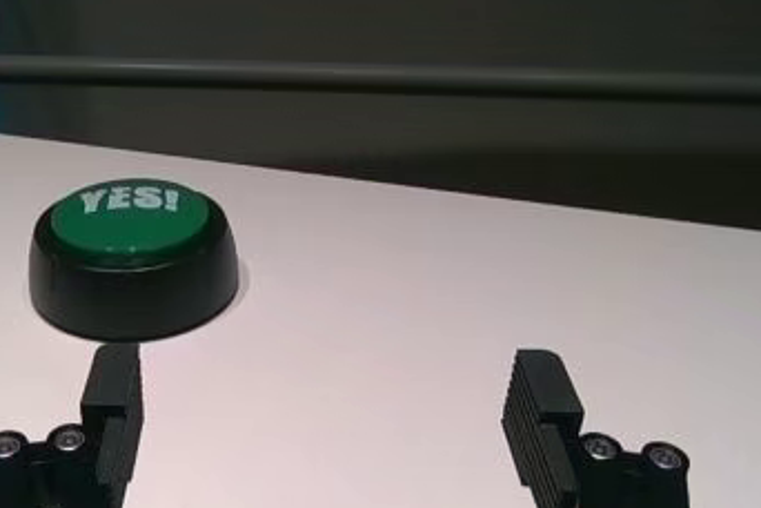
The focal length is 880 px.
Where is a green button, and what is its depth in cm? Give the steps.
Location: (134, 261)
Edge pixels: (30, 260), (236, 260)
Size in pixels = 236 − 30 = 206 px
Physical size ≈ 8.1 cm
Depth = focal length × physical size / size in pixels = 880 × 8.1 / 206 = 34.6 cm
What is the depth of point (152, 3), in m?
0.779
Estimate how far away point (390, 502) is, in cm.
26.3
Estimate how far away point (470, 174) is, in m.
0.816
